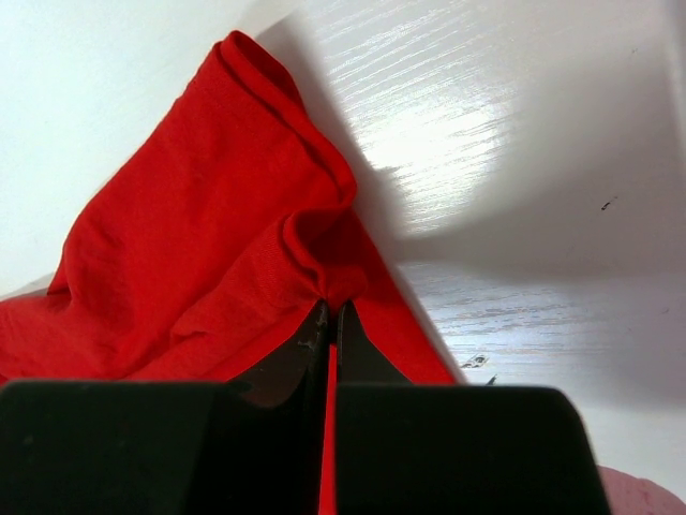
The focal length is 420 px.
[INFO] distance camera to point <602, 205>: 121 millimetres.
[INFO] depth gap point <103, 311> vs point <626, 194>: 139 millimetres.
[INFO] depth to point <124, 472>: 30 millimetres.
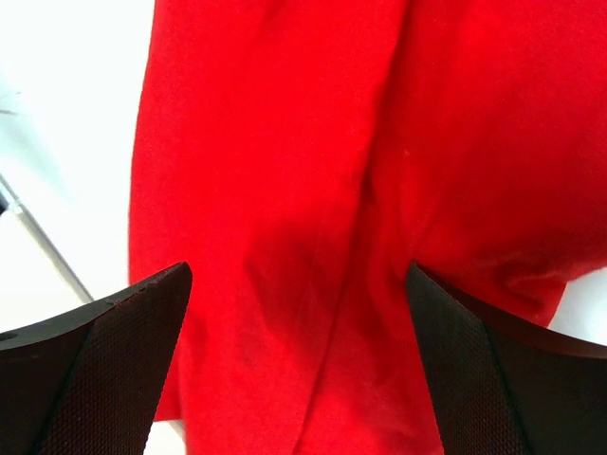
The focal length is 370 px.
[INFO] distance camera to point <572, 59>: 105 millimetres.
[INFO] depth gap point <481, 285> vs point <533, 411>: 63 millimetres.
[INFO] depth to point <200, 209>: 163 millimetres.
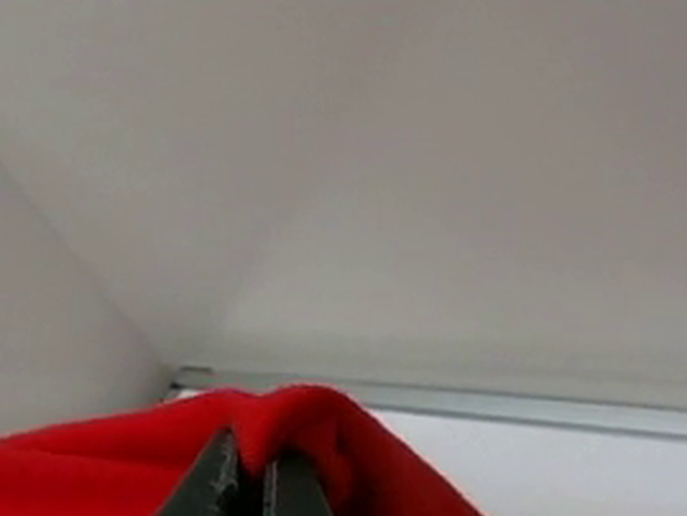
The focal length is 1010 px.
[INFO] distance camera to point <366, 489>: 148 millimetres.
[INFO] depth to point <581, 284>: 726 millimetres.
